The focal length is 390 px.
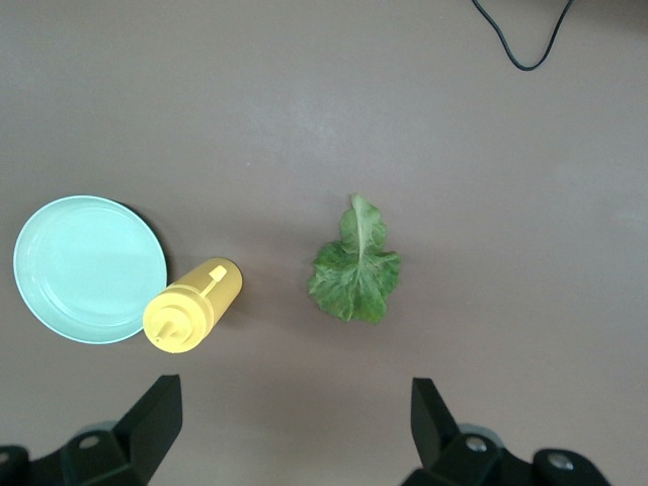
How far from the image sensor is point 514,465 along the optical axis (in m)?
0.103

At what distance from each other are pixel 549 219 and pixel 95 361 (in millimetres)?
661

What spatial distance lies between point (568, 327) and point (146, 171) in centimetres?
61.6

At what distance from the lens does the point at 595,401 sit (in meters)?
0.568

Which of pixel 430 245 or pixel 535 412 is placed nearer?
pixel 430 245

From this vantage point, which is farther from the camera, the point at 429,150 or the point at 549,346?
the point at 549,346

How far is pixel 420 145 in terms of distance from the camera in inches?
19.88

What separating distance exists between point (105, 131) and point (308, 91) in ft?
0.871

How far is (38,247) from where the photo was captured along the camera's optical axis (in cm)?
51.2

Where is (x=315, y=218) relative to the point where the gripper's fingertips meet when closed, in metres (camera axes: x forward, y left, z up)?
(0.357, 0.004, 0.095)

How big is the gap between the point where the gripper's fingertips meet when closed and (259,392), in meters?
0.437

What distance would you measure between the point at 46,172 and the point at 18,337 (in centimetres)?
23.9

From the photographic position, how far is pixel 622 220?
1.714 ft

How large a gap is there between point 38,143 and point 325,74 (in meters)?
0.381

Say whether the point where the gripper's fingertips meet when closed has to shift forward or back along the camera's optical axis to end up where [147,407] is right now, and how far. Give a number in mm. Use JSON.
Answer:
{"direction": "back", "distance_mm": 40}

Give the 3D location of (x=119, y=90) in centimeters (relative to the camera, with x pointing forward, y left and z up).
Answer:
(49.2, 26.2, 19.5)

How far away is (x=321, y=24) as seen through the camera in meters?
0.480

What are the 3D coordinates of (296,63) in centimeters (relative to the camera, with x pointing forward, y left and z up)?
(48.7, 3.8, 22.7)

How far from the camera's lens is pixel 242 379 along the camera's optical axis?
56.0 centimetres

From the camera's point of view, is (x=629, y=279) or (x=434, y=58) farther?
(x=629, y=279)

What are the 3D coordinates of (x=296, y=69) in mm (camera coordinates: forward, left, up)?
(489, 38, 219)

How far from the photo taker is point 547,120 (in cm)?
50.0

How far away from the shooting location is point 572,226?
1.717 ft

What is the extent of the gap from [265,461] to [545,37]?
0.694 metres

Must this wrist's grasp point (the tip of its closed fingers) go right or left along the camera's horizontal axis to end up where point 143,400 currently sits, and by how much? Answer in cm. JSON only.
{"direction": "left", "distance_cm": 5.0}
